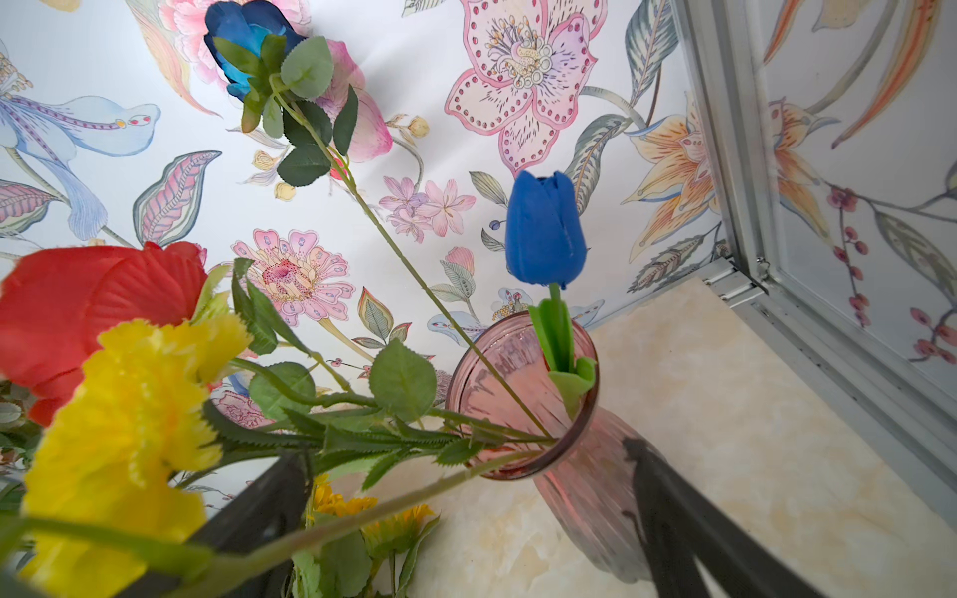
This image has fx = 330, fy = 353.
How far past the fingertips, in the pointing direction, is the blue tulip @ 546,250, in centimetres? 6.0 centimetres
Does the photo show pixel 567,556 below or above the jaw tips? below
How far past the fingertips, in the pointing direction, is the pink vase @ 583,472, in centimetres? 7.1 centimetres
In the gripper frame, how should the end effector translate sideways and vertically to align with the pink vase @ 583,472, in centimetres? right 6.9 centimetres; down 9.5 centimetres
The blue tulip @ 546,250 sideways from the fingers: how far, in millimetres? right 30 millimetres
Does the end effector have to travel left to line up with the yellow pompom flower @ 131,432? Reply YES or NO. YES
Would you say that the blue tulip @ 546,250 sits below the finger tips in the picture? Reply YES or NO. NO
